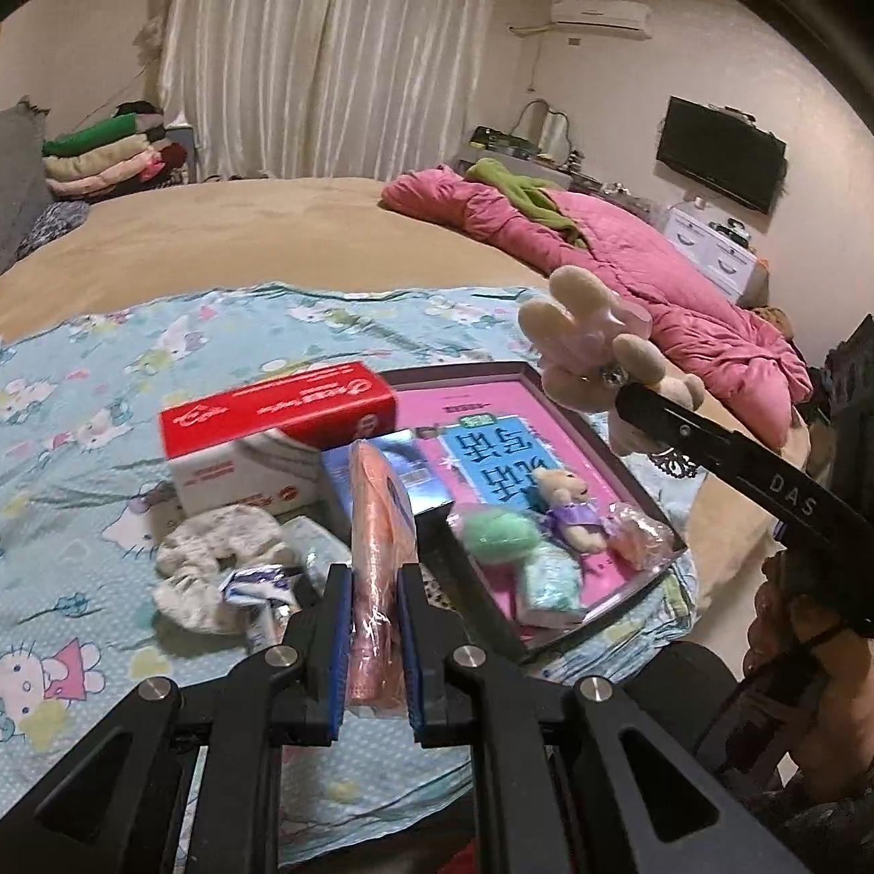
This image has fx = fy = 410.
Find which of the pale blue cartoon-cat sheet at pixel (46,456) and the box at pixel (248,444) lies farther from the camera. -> pale blue cartoon-cat sheet
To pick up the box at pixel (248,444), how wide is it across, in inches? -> 4.0
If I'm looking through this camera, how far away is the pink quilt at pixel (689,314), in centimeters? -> 67.3
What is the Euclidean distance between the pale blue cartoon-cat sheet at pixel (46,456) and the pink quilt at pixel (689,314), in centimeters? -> 113.4
